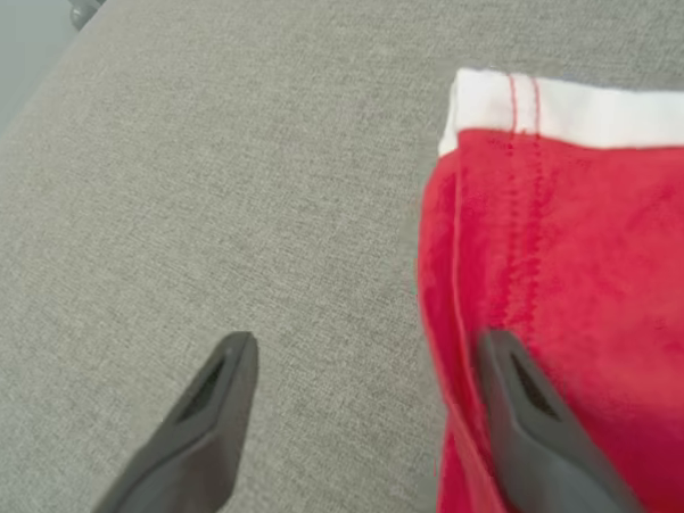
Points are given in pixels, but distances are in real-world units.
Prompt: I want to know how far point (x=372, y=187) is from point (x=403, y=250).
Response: 3.2 cm

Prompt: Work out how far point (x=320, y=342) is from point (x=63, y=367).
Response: 13.1 cm

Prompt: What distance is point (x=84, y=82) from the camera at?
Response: 38.1 cm

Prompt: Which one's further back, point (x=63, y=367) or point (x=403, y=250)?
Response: point (x=63, y=367)

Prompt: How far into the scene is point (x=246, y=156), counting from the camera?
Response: 24.3 cm

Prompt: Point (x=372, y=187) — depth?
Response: 19.9 cm

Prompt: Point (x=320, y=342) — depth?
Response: 17.7 cm

